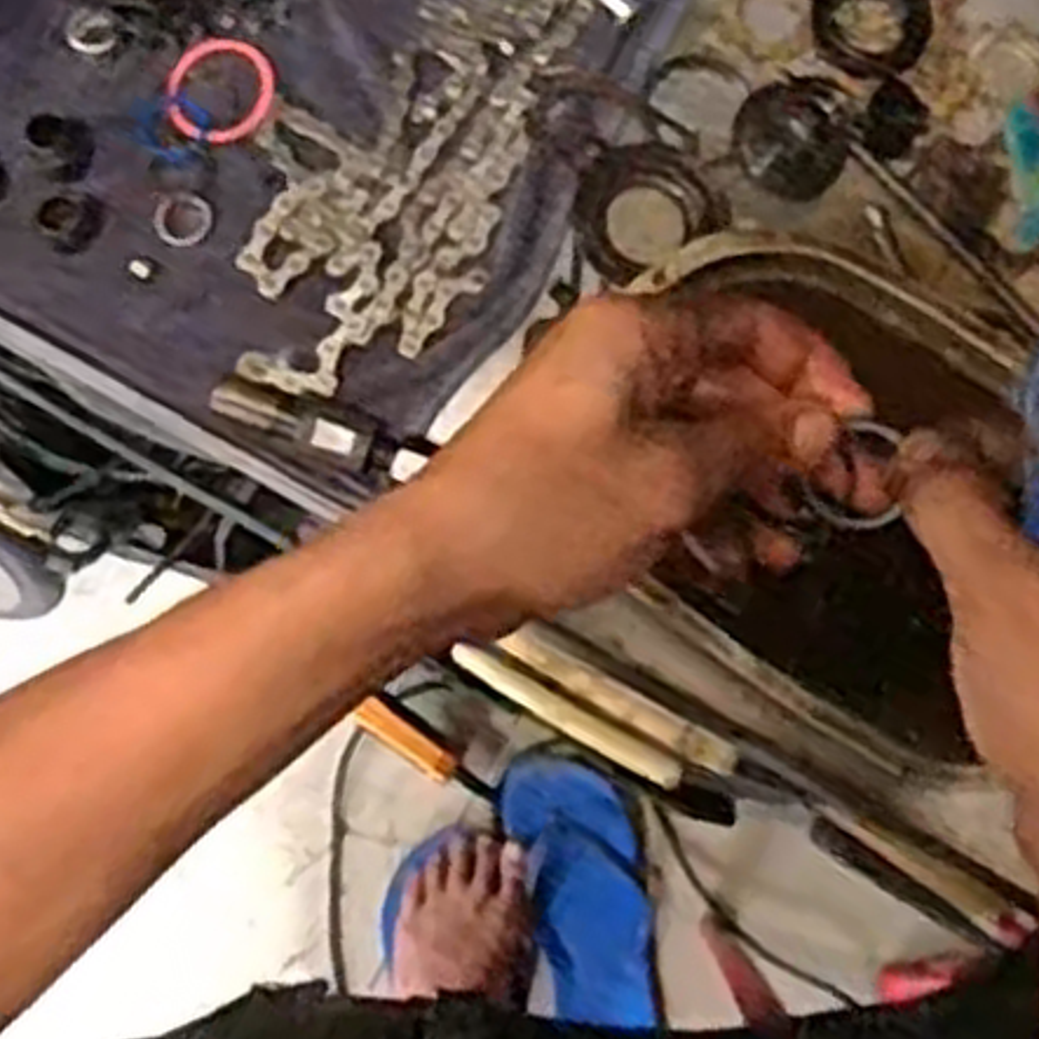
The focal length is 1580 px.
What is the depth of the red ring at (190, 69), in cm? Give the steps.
Endpoints: (162, 96), (278, 96)
True size ≈ 4.5 cm
Size in pixels = 278 − 162 = 116 px
Distance = focal length × true size ÷ size in pixels = 1580 × 4.5 ÷ 116 = 61.3 cm
